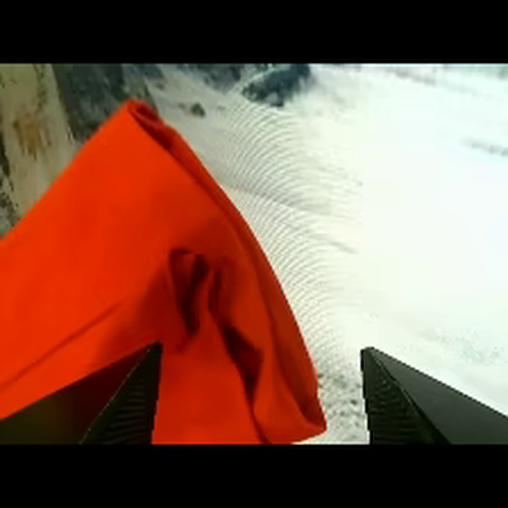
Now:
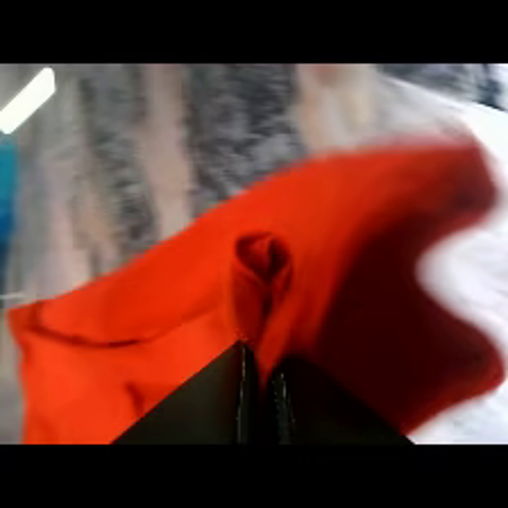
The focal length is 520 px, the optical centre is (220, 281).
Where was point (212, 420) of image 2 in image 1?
on the gripper
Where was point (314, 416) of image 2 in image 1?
on the gripper
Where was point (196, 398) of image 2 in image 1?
on the gripper
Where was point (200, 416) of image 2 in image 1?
on the gripper
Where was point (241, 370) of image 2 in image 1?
on the gripper
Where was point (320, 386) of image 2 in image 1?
on the gripper
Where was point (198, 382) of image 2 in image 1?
on the gripper
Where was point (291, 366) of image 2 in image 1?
on the gripper
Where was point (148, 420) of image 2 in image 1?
on the gripper
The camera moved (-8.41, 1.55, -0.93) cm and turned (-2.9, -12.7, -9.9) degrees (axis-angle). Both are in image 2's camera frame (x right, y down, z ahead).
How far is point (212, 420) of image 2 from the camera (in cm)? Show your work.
Match in image 1: it moves with the camera, so can't triangulate
Depth by eye ≈ 11.2 cm
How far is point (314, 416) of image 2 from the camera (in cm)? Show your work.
Match in image 1: it moves with the camera, so can't triangulate
Depth by eye ≈ 11.4 cm
